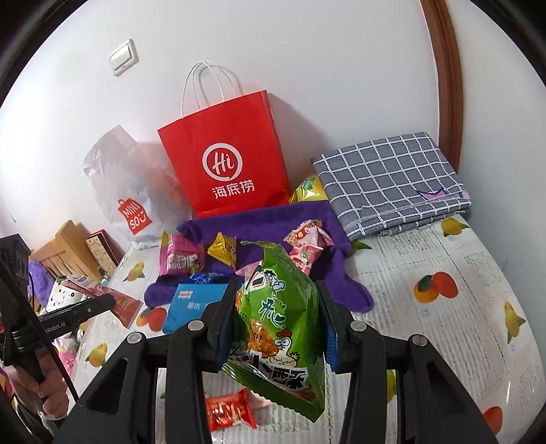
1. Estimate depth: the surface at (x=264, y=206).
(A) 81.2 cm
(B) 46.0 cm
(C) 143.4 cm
(B)
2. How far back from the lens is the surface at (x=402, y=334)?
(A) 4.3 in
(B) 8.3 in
(B)
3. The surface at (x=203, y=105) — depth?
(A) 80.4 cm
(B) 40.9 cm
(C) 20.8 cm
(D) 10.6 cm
(B)
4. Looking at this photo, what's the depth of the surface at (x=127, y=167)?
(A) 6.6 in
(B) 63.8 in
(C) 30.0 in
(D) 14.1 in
(D)
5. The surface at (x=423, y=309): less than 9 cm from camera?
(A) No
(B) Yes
(A)
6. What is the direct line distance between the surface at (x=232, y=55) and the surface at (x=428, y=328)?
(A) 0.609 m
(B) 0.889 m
(A)
